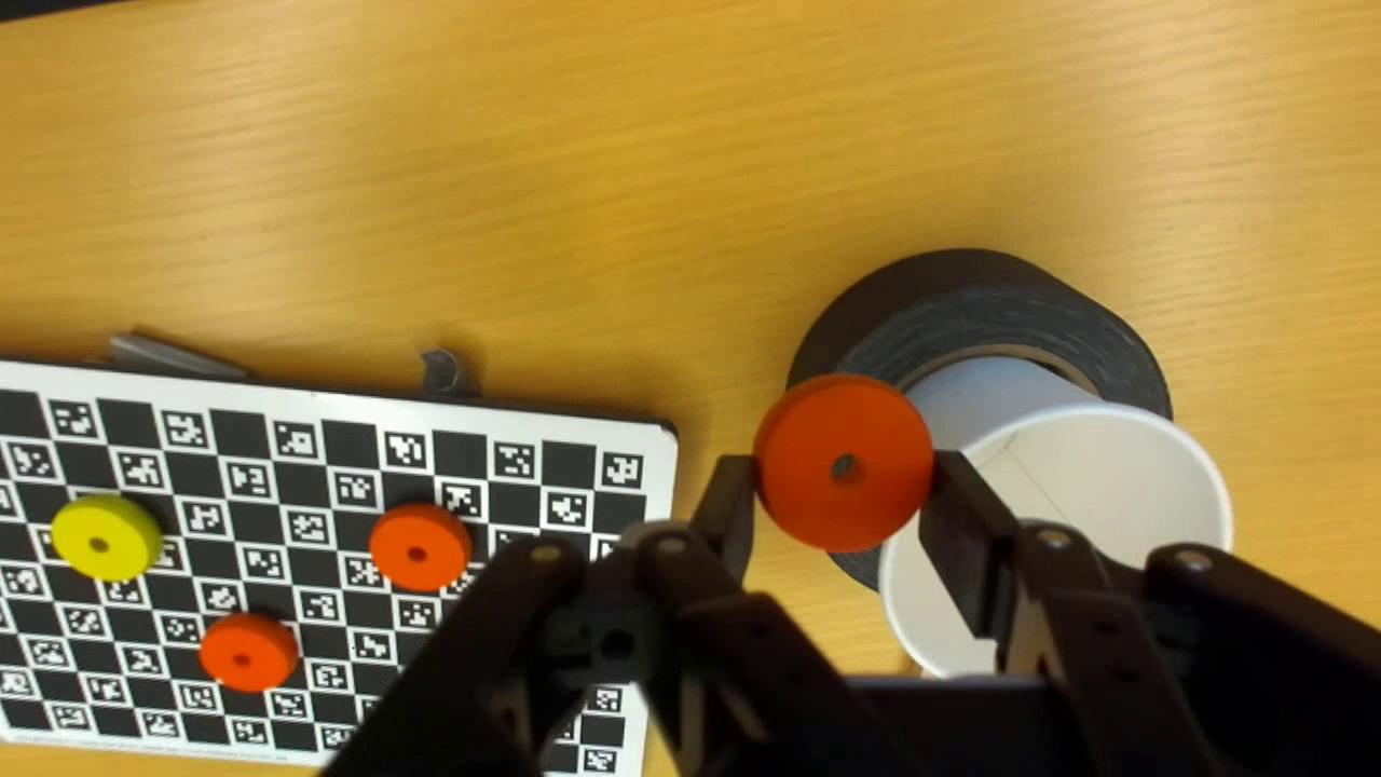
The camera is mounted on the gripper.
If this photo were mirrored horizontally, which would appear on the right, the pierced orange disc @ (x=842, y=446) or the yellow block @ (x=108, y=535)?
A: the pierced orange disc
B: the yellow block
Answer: B
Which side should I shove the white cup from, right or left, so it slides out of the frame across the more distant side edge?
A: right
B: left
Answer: A
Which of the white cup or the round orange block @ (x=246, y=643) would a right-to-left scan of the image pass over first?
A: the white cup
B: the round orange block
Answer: A
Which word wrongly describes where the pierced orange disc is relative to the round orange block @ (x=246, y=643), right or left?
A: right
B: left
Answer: B
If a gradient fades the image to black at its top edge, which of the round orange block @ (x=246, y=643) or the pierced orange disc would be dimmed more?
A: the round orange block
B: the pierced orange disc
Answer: B
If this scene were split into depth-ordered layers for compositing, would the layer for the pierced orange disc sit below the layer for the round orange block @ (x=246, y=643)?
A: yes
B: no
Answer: B
